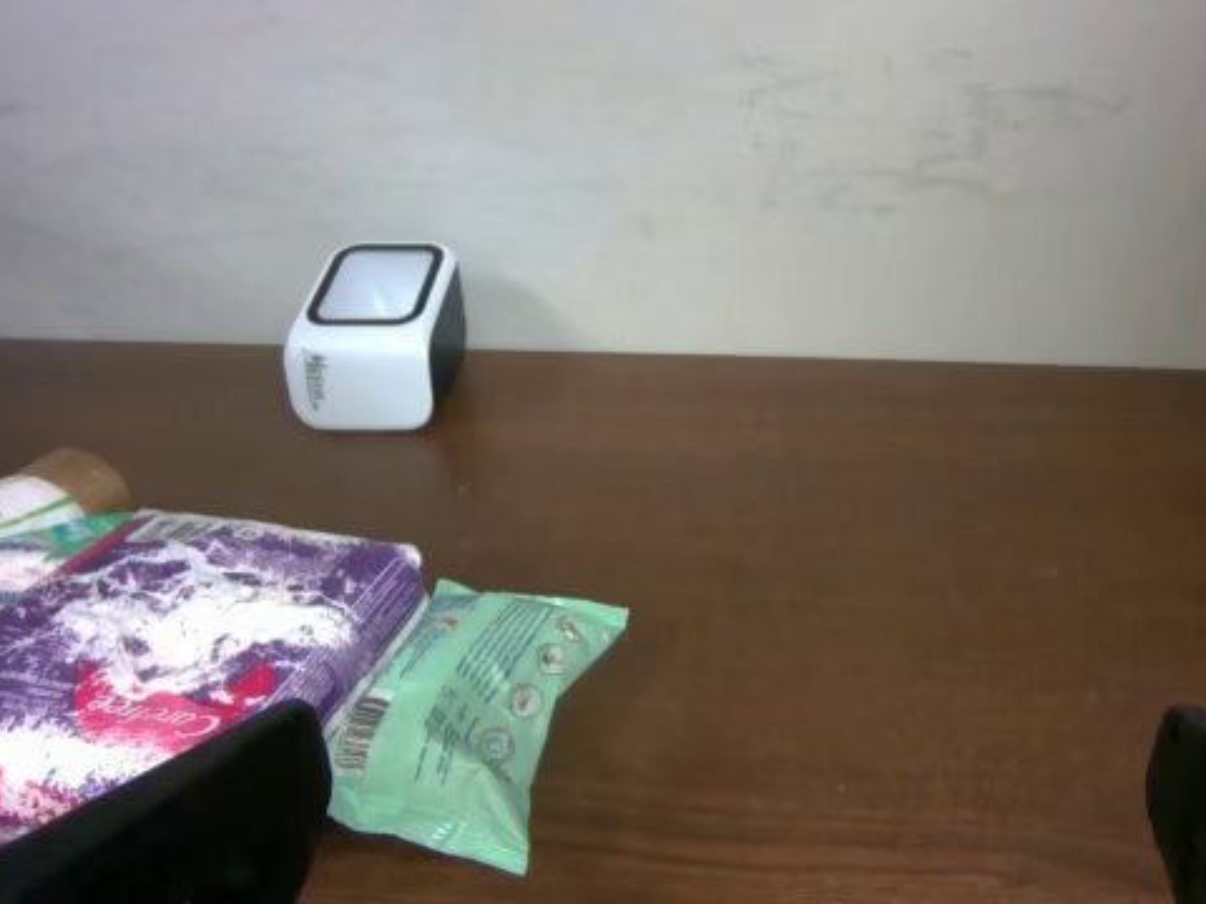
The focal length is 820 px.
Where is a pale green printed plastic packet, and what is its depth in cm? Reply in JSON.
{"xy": [438, 744], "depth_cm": 25.6}
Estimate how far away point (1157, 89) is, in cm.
51.8
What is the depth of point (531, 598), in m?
0.328
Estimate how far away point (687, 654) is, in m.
0.352
